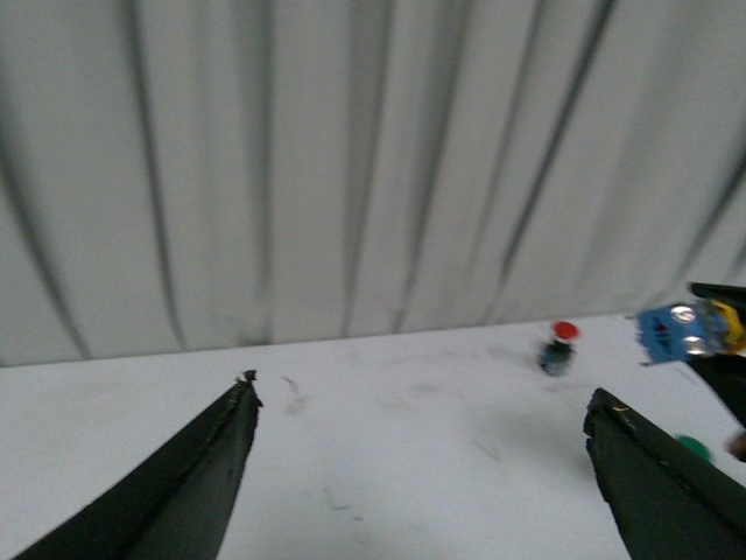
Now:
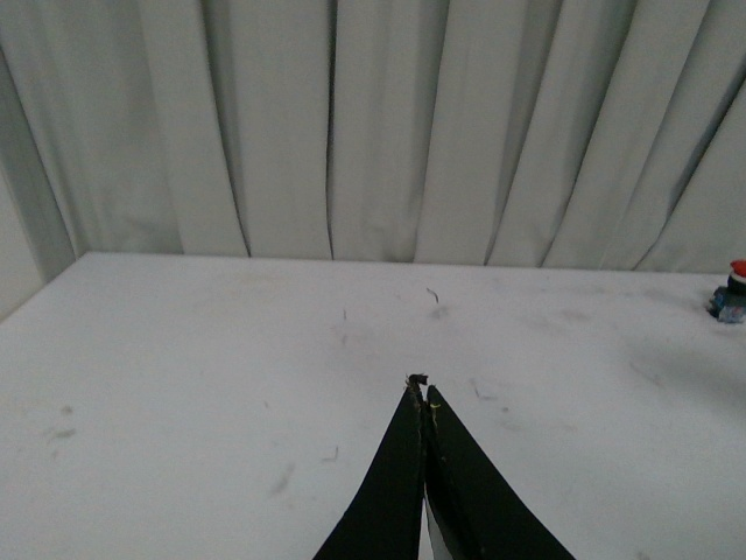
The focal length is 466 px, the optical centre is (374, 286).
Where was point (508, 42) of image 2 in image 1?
[334, 147]
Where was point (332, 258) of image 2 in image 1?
[185, 350]
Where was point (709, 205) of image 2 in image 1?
[533, 270]
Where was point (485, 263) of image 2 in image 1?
[342, 336]
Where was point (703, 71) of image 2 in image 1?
[512, 166]
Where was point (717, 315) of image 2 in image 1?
[546, 369]
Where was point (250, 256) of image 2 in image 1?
[87, 359]
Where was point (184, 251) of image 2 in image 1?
[5, 363]
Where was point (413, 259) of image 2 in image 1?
[270, 341]
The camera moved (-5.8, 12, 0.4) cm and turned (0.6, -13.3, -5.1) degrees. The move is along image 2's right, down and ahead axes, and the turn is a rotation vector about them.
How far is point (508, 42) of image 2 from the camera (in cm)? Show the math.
Match in image 1: (334, 147)
Lens distortion: small
Without the rotation = (334, 147) rotated by (-0.6, 13.3, 5.1) degrees = (455, 153)
Disparity in y = 153 - 42 = 111 px
Pixels from centre = 153 - 286 = -133 px
Depth = (focal length * move down - pixels from centre * move ahead) / disparity = (466 * 12 - (-133) * 0.4) / 111 = (5592 - (-53.2)) / 111 = 5645.2 / 111 = 50.9 cm
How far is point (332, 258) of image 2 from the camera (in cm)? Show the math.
Match in image 1: (185, 350)
Lens distortion: small
Without the rotation = (185, 350) rotated by (-0.6, 13.3, 5.1) degrees = (297, 339)
Disparity in y = 339 - 258 = 81 px
Pixels from centre = 339 - 286 = 53 px
Depth = (focal length * move down - pixels from centre * move ahead) / disparity = (466 * 12 - 53 * 0.4) / 81 = (5592 - 21.2) / 81 = 5570.8 / 81 = 68.8 cm
